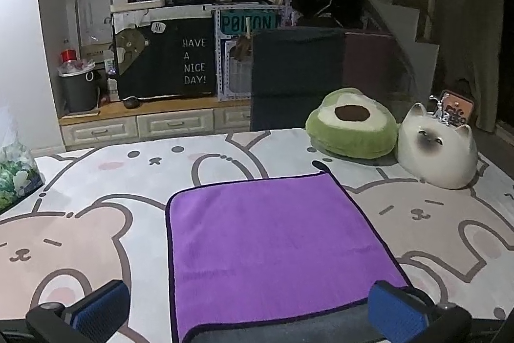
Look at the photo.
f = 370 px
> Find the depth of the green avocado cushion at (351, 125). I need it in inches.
around 24.7 in
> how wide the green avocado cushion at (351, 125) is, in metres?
around 0.158 m
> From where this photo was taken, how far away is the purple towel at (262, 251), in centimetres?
around 47.1 cm
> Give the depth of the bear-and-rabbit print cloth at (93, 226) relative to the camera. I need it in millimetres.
around 510 mm
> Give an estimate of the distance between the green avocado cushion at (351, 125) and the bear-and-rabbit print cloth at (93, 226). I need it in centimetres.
around 46.4 cm
